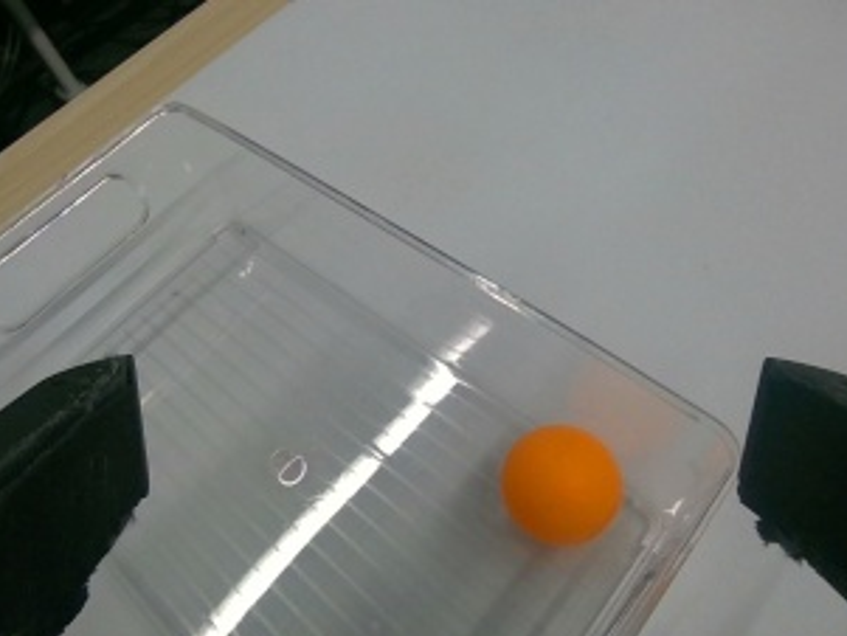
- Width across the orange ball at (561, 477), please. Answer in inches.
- I'd say 1.5 in.
